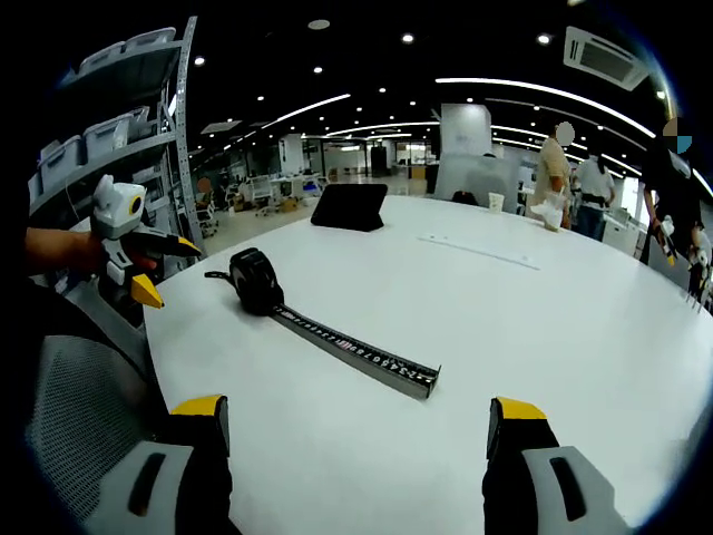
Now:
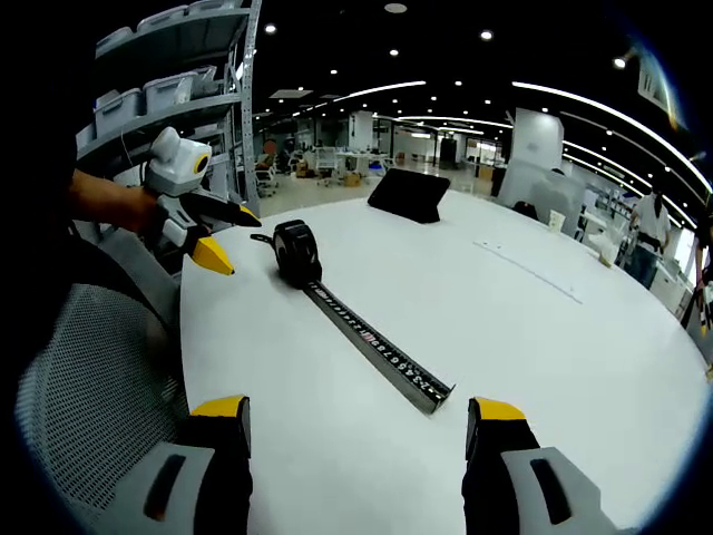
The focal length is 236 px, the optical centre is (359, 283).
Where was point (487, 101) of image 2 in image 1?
[412, 103]
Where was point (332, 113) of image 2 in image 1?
[262, 140]
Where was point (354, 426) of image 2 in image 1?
[357, 430]
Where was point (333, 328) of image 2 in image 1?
[306, 343]
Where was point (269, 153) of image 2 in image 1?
[205, 191]
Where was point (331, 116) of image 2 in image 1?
[261, 144]
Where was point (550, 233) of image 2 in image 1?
[493, 214]
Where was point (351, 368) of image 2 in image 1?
[336, 377]
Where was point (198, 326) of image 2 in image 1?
[175, 371]
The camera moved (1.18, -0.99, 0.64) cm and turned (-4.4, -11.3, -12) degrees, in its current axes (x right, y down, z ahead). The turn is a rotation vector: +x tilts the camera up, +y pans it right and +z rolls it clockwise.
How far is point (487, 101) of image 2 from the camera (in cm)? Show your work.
Same point in image 1: (412, 103)
Lens distortion: too large to triangulate
Depth ≈ 353.6 cm
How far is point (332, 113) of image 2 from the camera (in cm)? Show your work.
Same point in image 1: (262, 140)
Lens distortion: too large to triangulate
Depth ≈ 476.9 cm
